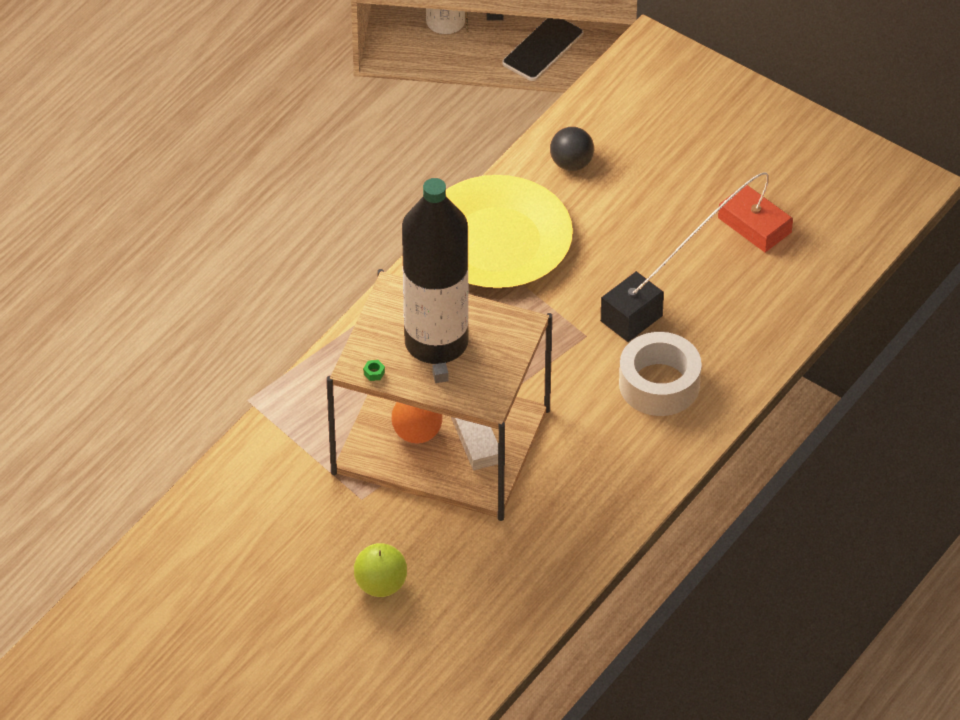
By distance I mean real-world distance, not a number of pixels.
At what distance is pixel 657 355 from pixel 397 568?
548 mm

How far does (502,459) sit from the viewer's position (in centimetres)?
522.7

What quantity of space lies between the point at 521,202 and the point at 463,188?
8.8 centimetres

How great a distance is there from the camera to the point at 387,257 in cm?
648.7

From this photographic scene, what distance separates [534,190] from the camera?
5.701 m

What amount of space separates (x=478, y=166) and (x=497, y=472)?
1342mm

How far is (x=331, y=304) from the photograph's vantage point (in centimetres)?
642.0

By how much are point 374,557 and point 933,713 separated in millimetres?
1116

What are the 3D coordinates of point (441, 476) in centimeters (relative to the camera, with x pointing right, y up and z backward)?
(-5.4, -16.2, -536.6)

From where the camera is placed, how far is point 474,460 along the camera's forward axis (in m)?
5.356

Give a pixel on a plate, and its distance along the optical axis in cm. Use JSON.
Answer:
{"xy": [511, 229], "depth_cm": 567.3}

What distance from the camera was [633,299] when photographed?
18.098 ft

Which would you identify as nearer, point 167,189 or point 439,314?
point 439,314

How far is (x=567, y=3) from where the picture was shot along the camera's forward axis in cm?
660.3

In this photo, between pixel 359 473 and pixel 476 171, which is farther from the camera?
pixel 476 171

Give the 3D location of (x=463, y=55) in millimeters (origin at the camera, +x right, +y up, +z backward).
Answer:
(-29, 536, -6777)

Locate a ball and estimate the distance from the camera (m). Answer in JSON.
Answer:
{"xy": [572, 148], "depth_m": 5.703}

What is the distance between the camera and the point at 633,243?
5.661 m

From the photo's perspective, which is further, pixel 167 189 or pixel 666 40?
pixel 167 189
